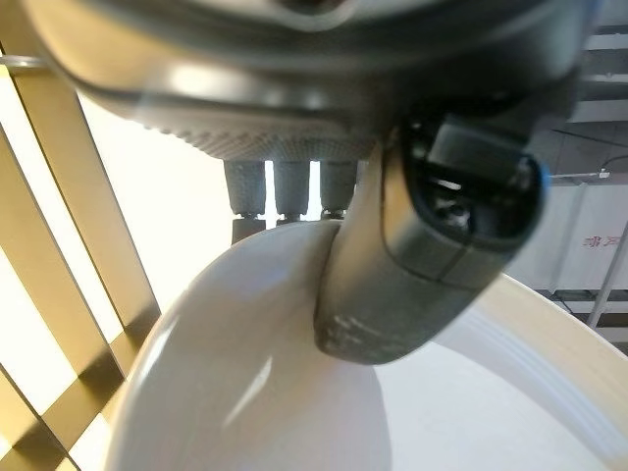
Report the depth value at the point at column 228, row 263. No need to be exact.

approximately 9 cm

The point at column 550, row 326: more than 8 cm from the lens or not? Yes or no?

yes

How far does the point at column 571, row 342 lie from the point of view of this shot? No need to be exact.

approximately 13 cm

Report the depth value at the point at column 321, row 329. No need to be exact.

approximately 10 cm

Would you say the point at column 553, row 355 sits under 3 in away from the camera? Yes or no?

no

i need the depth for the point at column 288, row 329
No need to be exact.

approximately 10 cm

